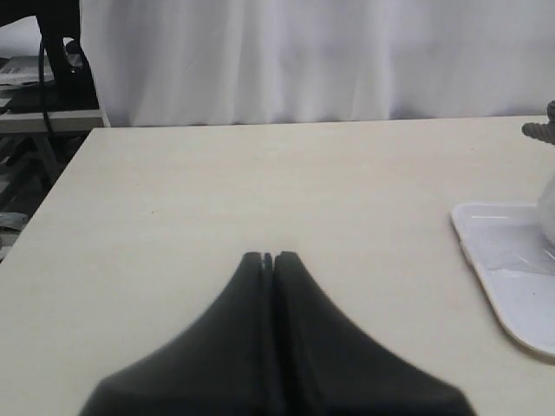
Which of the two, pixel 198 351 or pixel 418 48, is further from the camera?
pixel 418 48

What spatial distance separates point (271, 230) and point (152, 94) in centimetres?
33.5

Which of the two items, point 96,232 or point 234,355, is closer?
point 234,355

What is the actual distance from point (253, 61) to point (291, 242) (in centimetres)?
32.0

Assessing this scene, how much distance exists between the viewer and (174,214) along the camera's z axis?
19.02 inches

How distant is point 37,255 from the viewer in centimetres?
42.5

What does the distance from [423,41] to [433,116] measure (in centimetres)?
13.1

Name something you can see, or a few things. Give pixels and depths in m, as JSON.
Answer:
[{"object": "tray", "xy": [511, 285], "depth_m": 0.381}]

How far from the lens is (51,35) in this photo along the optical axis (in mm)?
696

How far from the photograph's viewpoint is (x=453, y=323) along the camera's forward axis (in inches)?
13.66

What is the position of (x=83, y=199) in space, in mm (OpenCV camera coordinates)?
(-229, 13, 511)

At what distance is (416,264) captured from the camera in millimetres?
407

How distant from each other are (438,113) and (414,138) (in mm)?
103

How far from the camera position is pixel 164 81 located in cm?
64.6

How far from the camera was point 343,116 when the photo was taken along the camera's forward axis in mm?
703

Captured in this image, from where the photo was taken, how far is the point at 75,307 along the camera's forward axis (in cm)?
36.7

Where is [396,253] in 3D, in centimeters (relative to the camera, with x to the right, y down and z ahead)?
(11.8, 6.3, 42.1)
